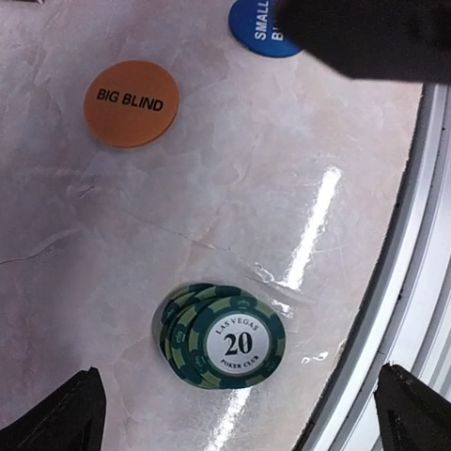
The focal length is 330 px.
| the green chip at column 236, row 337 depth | 129 mm |
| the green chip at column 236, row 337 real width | 40 mm |
